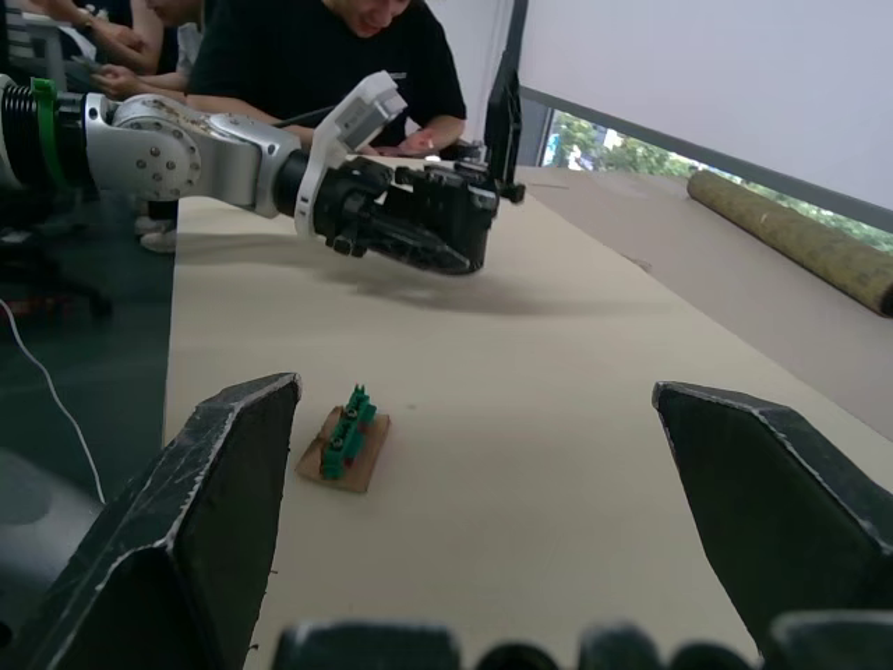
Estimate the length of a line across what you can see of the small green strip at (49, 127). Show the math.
Actual span ~ 6.2 cm
Opposite edges: (41, 78), (60, 187)
Span in the image = sqrt((60 - 41)**2 + (187 - 78)**2) = 111 px
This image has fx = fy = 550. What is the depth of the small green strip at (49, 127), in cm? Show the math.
Distance = focal length * actual span / span in the image = 550 * 6.2 / 111 = 30.7 cm
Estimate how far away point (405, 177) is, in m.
0.36
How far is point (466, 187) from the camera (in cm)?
34.6
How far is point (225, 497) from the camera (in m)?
0.07
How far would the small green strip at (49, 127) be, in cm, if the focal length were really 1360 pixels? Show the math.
Distance = focal length * actual span / span in the image = 1360 * 6.2 / 111 = 76.0 cm
